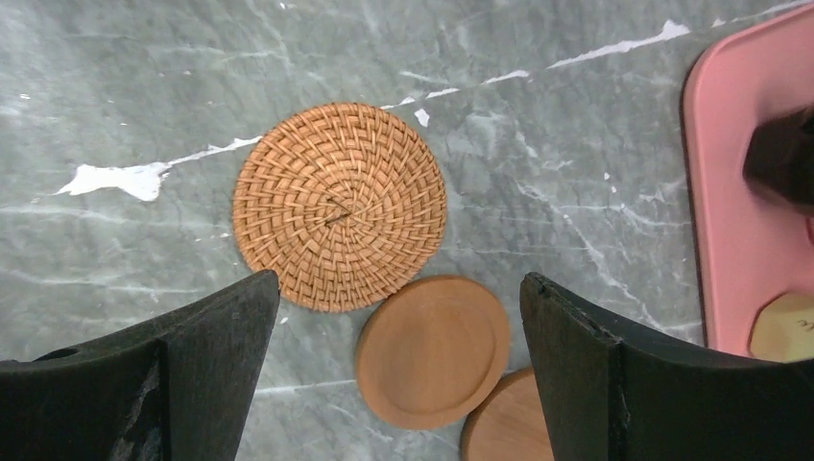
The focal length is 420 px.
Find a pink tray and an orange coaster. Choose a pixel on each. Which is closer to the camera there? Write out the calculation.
Pink tray: at (750, 84), depth ≈ 26.7 cm
Orange coaster: at (433, 345), depth ≈ 22.5 cm
Compare the depths: 22.5 < 26.7
Closer: orange coaster
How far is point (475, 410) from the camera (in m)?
0.25
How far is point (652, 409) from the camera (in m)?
0.07
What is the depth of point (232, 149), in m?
0.18
